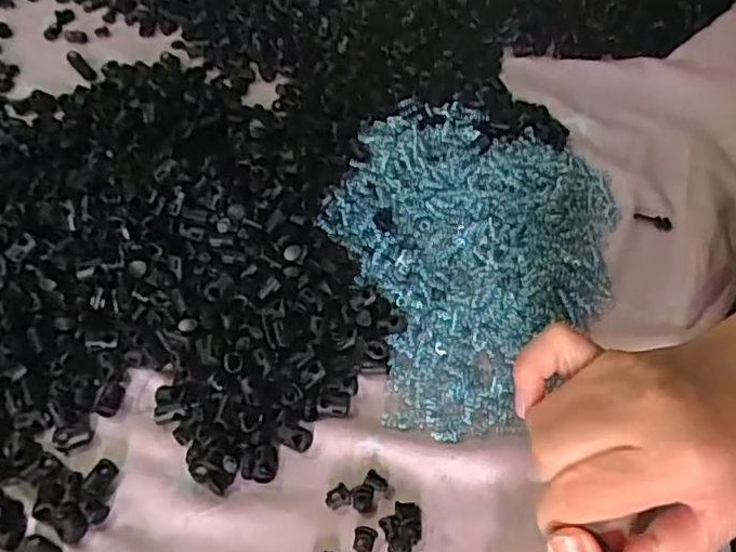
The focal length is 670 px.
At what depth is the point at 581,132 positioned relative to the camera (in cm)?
57.2

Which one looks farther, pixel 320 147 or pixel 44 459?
pixel 320 147

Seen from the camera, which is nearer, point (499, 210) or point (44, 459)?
point (44, 459)

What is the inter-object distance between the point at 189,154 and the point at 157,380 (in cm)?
19.2

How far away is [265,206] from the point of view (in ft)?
1.491

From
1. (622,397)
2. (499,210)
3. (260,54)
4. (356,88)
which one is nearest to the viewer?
(622,397)

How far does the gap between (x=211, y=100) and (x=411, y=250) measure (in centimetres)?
24.6

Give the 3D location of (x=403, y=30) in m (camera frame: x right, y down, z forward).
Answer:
(0.035, -0.238, 0.643)

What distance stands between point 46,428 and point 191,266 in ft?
0.420

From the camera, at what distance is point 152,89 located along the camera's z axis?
0.602m

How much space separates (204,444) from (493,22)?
0.485m

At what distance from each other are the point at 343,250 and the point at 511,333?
13.0 centimetres

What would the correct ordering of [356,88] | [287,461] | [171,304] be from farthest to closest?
[356,88], [171,304], [287,461]

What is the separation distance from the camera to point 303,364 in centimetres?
42.9

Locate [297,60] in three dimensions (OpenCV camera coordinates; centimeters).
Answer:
(-6.8, -21.1, 66.0)

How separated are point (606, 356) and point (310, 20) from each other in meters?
0.493

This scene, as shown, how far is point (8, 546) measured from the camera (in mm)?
385

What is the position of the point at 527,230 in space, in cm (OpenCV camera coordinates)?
(11.9, -3.4, 48.8)

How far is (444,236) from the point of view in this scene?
499 millimetres

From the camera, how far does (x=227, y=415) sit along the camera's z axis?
411 millimetres

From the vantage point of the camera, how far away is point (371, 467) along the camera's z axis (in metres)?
0.401

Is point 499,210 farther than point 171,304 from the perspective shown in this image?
Yes

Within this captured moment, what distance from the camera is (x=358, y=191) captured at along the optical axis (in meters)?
0.510
